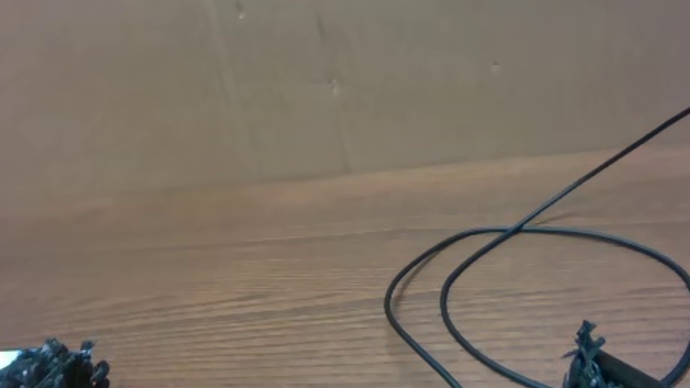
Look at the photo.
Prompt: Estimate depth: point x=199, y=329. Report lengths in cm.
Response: 41.9

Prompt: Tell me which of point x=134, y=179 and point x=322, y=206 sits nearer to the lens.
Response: point x=322, y=206

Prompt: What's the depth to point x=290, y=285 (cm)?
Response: 45.1

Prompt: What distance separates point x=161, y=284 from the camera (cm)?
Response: 49.8

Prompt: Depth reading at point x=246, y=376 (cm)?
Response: 35.9

